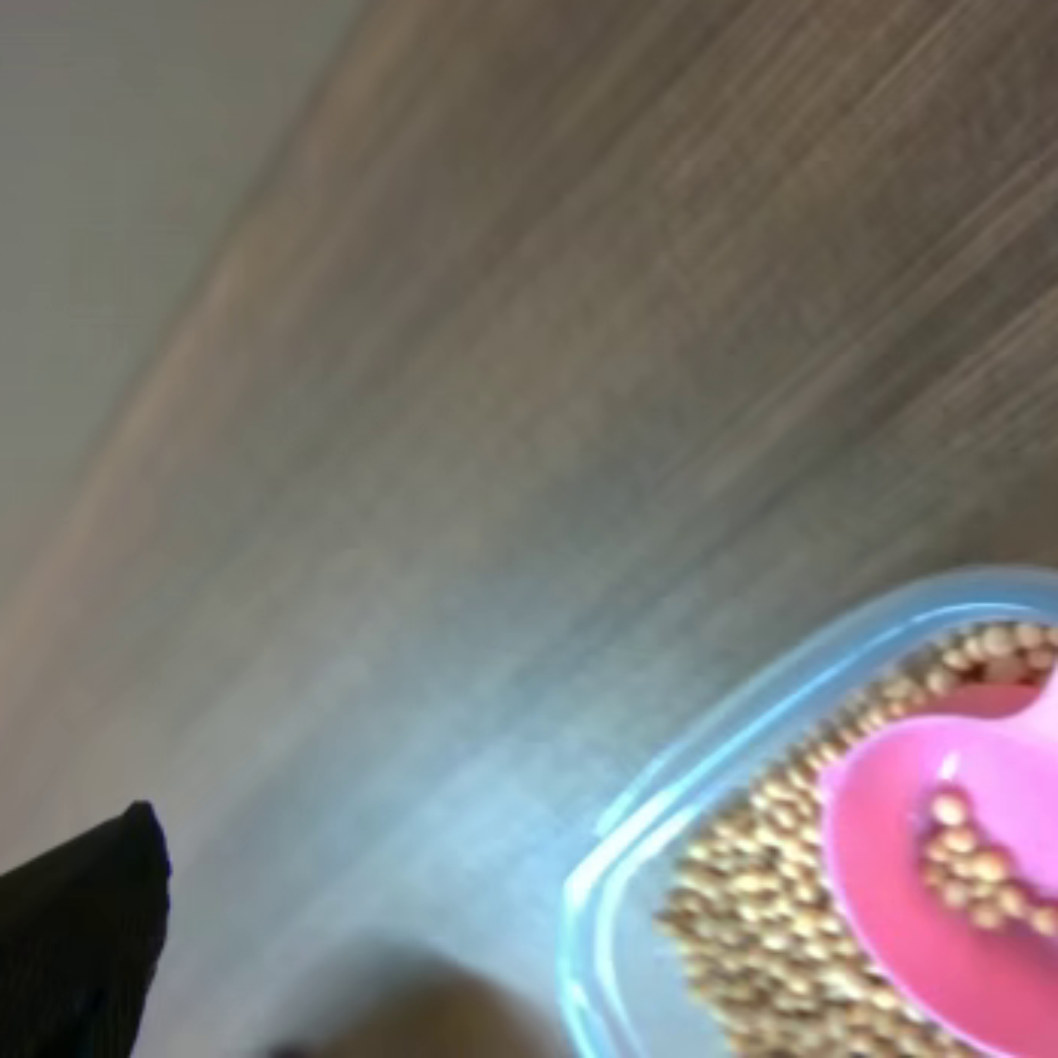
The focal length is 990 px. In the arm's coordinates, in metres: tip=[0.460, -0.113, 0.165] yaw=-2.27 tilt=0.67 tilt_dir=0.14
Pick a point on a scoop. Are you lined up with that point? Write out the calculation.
Scoop: at (1020, 986)
Where the gripper would land if lowered straight down: (936, 688)
Gap right in the image ≈ 0.012 m
Gap up in the image ≈ -0.067 m
Image right, in the arm's axes = (cos(yaw), sin(yaw)) = (cos(-2.27), sin(-2.27)) = (-0.644, -0.765)
Image up, in the arm's axes = (-sin(yaw), cos(yaw)) = (0.765, -0.644)
Move = gap right · image right + gap up · image up = 0.012 · (-0.644, -0.765) + (-0.067) · (0.765, -0.644) = (-0.059, 0.034) m
New position = tip + move = (0.460, -0.113) + (-0.059, 0.034) = (0.401, -0.079) m
Length of the move = √((-0.059)² + 0.034²) = 0.068 m
Lined up (within 0.02 m)? 0.068 ≥ 0.02, so no
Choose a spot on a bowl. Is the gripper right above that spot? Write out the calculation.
Bowl: at (635, 1014)
Where the gripper would land if lowered straight down: (936, 688)
Gap right in the image ≈ -0.071 m
Gap up in the image ≈ -0.085 m
Image right, in the arm's axes = (cos(yaw), sin(yaw)) = (cos(-2.27), sin(-2.27)) = (-0.644, -0.765)
Image up, in the arm's axes = (-sin(yaw), cos(yaw)) = (0.765, -0.644)
Move = gap right · image right + gap up · image up = -0.071 · (-0.644, -0.765) + (-0.085) · (0.765, -0.644) = (-0.019, 0.109) m
New position = tip + move = (0.460, -0.113) + (-0.019, 0.109) = (0.441, -0.004) m
Length of the move = √((-0.019)² + 0.109²) = 0.111 m
Lined up (within 0.02 m)? 0.111 ≥ 0.02, so no
